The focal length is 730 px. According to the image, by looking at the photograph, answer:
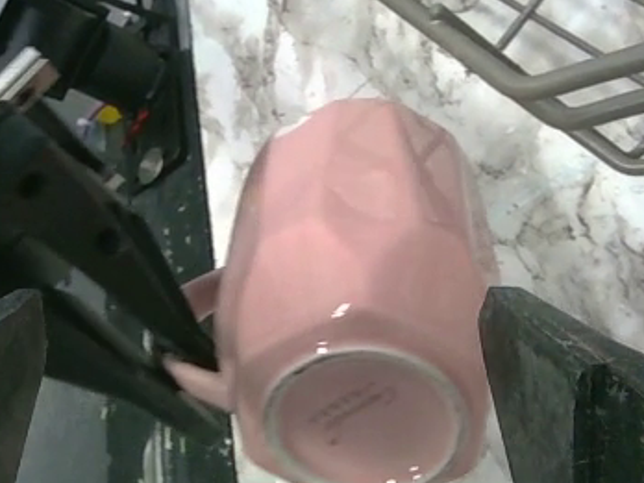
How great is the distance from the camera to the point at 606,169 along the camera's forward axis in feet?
1.035

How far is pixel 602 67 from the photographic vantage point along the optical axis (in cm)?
15.2

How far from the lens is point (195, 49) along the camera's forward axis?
0.584 meters

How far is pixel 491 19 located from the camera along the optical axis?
38.0 cm

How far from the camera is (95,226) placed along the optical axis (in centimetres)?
19.1

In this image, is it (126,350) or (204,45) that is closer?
(126,350)

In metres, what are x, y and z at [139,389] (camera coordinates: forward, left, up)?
(0.215, 0.054, -0.043)

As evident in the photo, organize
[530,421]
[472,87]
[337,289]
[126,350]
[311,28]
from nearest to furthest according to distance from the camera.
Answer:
[530,421], [337,289], [126,350], [472,87], [311,28]

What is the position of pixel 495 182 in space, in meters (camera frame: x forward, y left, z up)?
(0.353, -0.083, 0.029)

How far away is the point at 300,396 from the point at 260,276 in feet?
0.101

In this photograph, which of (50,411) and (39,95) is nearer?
(39,95)

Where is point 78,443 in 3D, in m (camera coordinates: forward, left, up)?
(0.542, 0.181, -0.150)

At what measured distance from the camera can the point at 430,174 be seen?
0.627ft

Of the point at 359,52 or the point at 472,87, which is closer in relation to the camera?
the point at 472,87

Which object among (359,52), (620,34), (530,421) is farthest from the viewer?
(359,52)

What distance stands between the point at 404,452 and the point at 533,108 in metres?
0.090

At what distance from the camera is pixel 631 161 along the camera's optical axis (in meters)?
0.206

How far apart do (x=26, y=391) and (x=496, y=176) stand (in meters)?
0.265

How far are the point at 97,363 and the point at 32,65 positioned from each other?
0.084 m

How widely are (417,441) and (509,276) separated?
179mm

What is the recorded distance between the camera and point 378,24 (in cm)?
44.0

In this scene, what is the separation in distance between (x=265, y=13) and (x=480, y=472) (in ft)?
1.165

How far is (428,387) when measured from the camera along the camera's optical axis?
0.161 meters
